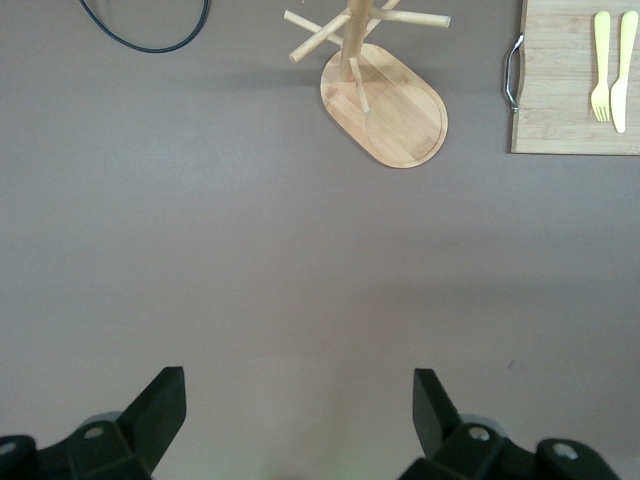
How far back from the lens is the spot at pixel x=519, y=66? Around 597 millimetres.
Tell me if the spot at pixel x=55, y=438 is beyond 500 millimetres from the camera. Return a boolean. True
Give me the range from the camera to the spot at pixel x=125, y=293. Around 654 millimetres.
Which is at less depth: the spot at pixel x=160, y=92 or the spot at pixel x=346, y=37? The spot at pixel x=346, y=37.
Depth reading at the spot at pixel x=208, y=306? Around 656 millimetres.
Checking: how far is the spot at pixel x=221, y=368 from my camera right now? Around 671 millimetres.
